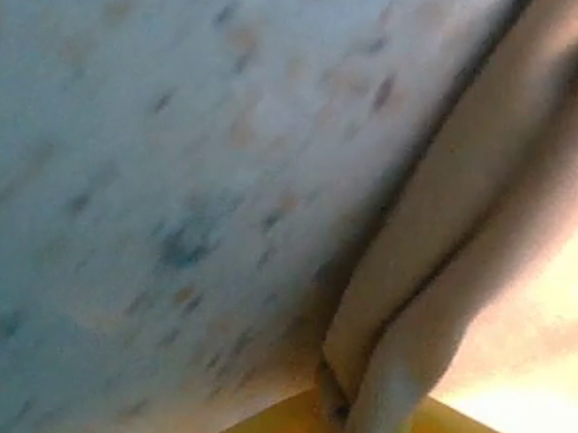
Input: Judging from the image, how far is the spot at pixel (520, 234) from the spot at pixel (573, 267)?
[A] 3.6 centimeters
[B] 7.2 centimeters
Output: [A] 3.6 centimeters
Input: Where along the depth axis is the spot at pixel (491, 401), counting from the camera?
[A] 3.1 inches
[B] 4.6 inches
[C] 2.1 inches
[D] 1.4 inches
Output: [B] 4.6 inches
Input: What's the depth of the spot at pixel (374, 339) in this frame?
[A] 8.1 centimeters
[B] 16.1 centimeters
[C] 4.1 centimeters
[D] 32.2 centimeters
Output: [A] 8.1 centimeters
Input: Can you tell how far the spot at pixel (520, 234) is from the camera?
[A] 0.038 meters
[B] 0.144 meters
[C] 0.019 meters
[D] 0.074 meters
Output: [D] 0.074 meters
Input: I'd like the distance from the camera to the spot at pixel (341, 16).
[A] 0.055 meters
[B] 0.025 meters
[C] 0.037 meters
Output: [A] 0.055 meters
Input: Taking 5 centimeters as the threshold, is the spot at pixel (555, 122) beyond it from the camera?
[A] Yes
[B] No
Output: [A] Yes
